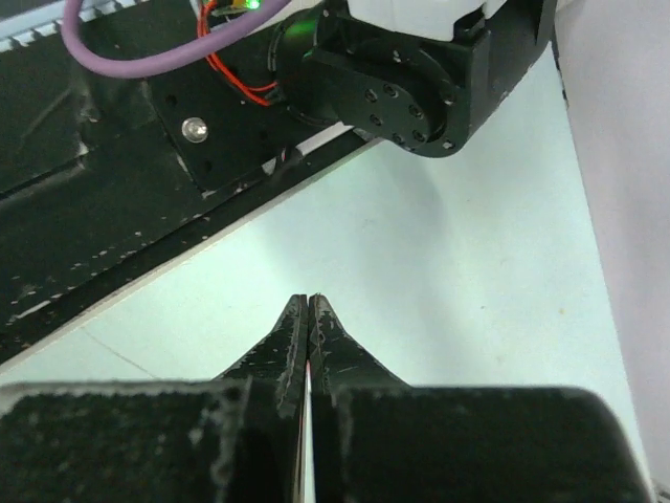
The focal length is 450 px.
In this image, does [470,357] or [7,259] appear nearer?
[7,259]

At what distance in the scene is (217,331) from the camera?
28.7cm

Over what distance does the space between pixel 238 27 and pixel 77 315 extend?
0.584ft

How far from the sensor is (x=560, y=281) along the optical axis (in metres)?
0.47

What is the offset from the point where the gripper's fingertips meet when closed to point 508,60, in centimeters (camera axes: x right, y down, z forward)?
(7.8, -9.4, 3.4)

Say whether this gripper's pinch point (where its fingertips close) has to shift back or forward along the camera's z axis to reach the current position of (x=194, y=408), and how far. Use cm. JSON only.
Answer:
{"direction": "back", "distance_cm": 11.6}

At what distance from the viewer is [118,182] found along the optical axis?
24.3 cm

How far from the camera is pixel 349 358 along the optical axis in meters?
0.09

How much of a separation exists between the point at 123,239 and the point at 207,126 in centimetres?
8.1

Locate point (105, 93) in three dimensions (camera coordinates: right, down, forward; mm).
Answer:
(-122, -83, 231)

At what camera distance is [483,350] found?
418mm

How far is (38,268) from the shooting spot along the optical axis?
0.23 metres

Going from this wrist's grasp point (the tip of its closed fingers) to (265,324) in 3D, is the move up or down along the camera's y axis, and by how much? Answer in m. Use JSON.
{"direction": "down", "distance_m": 0.032}

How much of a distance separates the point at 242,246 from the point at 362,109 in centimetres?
12.5

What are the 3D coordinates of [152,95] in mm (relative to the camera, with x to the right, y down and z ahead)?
(-100, -85, 240)

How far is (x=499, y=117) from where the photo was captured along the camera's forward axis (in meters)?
0.39

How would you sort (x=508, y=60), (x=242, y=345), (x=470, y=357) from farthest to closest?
(x=470, y=357) → (x=242, y=345) → (x=508, y=60)

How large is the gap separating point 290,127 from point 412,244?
13.9 centimetres

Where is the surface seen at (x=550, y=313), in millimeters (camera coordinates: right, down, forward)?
(216, 63, 463)

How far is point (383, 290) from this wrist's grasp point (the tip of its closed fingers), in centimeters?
20.8

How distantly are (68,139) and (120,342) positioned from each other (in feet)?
0.38

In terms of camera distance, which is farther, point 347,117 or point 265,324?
point 265,324

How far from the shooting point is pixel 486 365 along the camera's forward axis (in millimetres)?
423

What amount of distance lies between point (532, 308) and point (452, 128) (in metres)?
0.31

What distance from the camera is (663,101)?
0.43 metres

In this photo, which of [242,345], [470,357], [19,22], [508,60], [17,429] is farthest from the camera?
[470,357]

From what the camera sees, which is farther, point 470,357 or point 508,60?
point 470,357
